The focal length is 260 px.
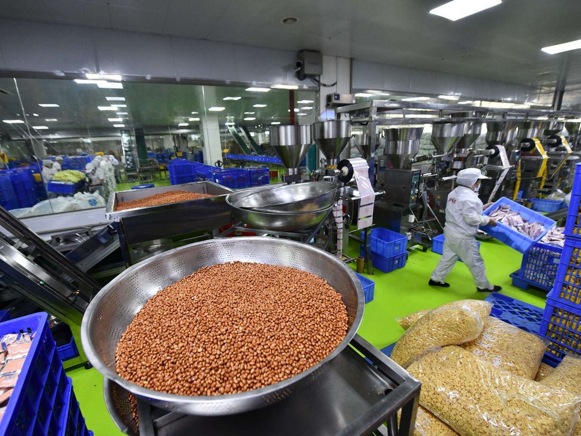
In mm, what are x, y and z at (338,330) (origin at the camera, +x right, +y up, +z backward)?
(148, -354, -825)

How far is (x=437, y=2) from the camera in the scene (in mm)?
2746

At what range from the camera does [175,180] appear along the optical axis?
4073 millimetres

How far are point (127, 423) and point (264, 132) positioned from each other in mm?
5261

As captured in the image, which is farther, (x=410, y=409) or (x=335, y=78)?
(x=335, y=78)

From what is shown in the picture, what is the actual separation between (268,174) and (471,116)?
3176 mm

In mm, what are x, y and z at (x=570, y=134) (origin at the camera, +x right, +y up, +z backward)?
(6893, 2049, -6796)

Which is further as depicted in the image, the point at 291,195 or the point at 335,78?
the point at 335,78

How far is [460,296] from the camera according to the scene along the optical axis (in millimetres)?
2696

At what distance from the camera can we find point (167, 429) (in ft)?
2.18

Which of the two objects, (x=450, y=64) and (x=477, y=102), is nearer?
(x=450, y=64)

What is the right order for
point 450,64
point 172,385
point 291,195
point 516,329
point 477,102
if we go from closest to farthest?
point 172,385 → point 516,329 → point 291,195 → point 450,64 → point 477,102

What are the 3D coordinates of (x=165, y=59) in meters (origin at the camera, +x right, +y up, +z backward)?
(-1.63, 2.04, -3.27)

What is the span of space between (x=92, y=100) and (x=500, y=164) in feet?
19.3

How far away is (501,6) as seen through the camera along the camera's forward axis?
291 cm

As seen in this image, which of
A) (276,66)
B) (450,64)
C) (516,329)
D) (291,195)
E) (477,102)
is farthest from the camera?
(477,102)

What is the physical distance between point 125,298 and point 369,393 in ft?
2.96

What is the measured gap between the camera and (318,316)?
0.88m

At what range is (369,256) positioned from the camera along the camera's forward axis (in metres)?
3.10

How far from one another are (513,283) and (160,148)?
5214 millimetres

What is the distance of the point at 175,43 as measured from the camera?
10.8ft

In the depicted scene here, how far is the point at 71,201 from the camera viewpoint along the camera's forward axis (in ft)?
10.5

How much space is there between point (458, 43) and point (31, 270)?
18.9 ft
